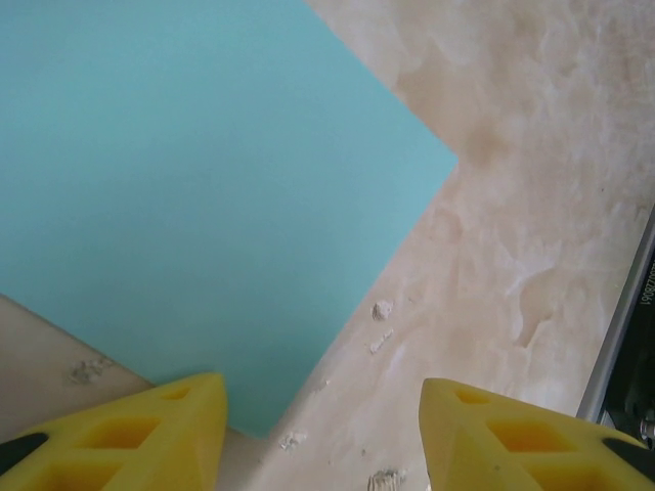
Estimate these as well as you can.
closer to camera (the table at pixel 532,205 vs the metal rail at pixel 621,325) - the table
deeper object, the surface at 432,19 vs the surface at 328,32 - the surface at 432,19
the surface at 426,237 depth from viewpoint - 14.2 centimetres
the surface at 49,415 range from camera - 7.7 centimetres
